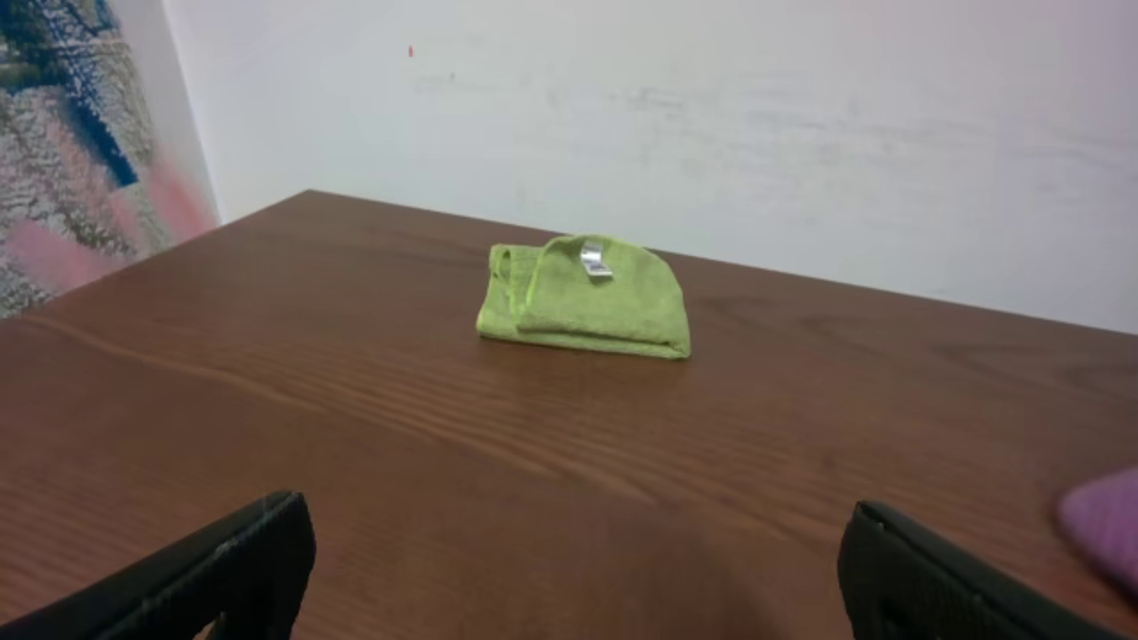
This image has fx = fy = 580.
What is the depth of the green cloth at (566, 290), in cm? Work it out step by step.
Actual size: about 15.9 cm
Edges: (490, 282), (681, 302)
Size in the image = sqrt((681 - 490)^2 + (302 - 282)^2) = 192 px
Distance from the camera = focal length * actual size / size in the image = 580 * 15.9 / 192 = 48.0 cm
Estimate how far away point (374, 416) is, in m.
0.377
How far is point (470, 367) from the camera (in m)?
0.430
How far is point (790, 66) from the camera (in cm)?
54.9
